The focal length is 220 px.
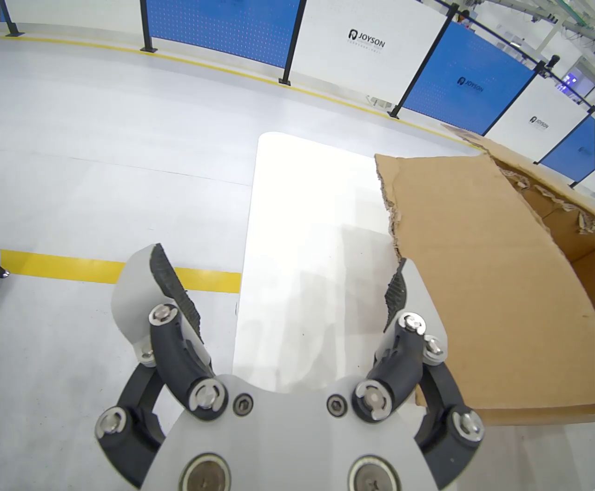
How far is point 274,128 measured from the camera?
5.885 feet

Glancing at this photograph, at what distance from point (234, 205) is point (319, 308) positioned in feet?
3.48

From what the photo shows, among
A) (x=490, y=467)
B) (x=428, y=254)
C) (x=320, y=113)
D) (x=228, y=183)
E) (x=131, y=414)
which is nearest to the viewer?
(x=131, y=414)

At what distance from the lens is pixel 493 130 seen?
296.2 cm

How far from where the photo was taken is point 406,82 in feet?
8.21

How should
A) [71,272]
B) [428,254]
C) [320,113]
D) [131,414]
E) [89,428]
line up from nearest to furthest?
[131,414] → [428,254] → [89,428] → [71,272] → [320,113]

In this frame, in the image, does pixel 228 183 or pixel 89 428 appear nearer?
pixel 89 428

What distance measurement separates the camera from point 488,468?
0.19 metres

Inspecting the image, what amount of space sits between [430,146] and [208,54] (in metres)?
2.67

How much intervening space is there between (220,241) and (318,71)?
8.124ft

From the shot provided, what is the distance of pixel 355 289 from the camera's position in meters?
0.27

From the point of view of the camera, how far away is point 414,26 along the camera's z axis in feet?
6.79

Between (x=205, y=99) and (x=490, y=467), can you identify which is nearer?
(x=490, y=467)

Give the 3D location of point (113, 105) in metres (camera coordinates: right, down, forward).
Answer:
(-1.199, -0.991, 1.426)

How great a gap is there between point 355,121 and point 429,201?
8.584 ft

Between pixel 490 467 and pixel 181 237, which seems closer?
pixel 490 467

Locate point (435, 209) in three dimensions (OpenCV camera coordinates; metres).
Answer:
(0.109, -0.031, 0.162)

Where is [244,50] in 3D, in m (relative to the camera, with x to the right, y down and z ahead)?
(-0.467, -2.093, 2.224)

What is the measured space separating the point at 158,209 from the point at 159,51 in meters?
2.23

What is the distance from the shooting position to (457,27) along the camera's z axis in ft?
6.70

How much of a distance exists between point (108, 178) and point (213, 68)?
1.88 metres

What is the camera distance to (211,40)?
2.13m

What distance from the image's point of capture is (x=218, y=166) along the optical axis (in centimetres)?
134.9
